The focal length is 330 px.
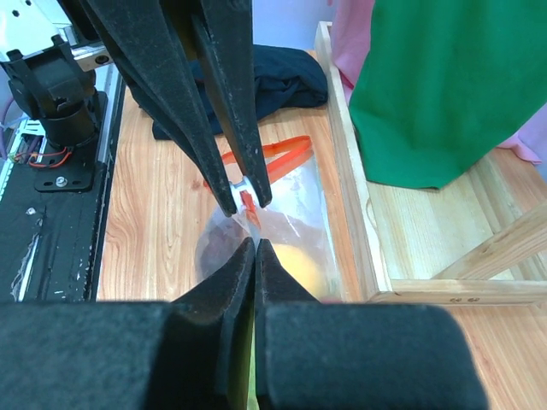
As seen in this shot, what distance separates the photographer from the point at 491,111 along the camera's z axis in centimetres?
45.4

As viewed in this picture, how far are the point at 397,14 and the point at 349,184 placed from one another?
0.214 m

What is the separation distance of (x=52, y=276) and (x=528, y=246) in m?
0.506

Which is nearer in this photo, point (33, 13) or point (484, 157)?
point (33, 13)

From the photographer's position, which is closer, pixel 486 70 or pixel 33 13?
pixel 33 13

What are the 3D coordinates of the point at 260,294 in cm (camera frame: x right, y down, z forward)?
(-0.3, 2.3, 8.5)

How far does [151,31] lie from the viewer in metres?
0.099

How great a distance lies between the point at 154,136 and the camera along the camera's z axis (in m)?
0.509

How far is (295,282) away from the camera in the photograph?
3.72 inches

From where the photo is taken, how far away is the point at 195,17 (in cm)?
10.6

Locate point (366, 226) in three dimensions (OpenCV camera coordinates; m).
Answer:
(0.118, 0.030, 0.411)

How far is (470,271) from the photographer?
36.4 centimetres

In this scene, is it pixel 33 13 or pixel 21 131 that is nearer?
pixel 33 13

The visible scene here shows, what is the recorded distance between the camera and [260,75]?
52.4 centimetres

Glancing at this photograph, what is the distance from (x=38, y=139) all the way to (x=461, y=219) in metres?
0.642

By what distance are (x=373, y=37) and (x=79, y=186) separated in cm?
42.7

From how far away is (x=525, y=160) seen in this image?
1.933ft

